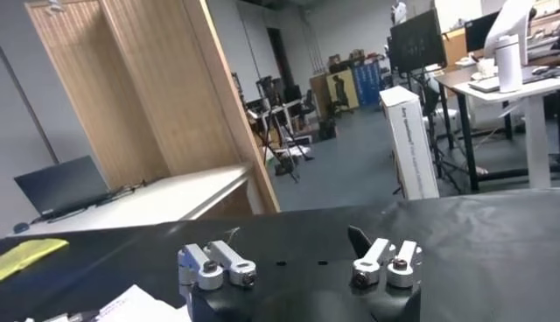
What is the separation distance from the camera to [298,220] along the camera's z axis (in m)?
0.60

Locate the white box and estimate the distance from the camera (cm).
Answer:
(411, 141), 108.4 cm

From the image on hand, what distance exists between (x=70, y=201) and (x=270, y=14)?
285.79 inches

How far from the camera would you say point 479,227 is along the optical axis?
0.40 metres

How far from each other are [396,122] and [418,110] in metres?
0.08

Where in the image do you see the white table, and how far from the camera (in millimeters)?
[176, 197], 1176 millimeters

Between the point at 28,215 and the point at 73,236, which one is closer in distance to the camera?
the point at 73,236

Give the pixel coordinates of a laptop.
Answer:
(61, 186)

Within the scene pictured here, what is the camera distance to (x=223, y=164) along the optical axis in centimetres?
173.6

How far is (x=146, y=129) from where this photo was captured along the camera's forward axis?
6.554ft

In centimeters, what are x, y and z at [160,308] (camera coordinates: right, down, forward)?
(-15.7, 18.5, 37.1)

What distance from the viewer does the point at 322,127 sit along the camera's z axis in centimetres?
552.7

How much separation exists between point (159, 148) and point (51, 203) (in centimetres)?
62.1

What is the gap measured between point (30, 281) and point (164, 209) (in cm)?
40.6

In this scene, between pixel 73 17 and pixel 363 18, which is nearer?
pixel 73 17

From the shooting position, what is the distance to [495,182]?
2.02 m

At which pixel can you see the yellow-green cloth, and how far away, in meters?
[31, 255], 0.909 meters

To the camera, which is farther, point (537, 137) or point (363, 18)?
point (363, 18)

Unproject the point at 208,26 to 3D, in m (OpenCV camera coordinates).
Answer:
(-0.273, -0.521, 1.073)

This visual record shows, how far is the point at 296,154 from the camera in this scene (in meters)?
4.68

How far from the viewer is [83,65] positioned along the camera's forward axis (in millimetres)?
1925
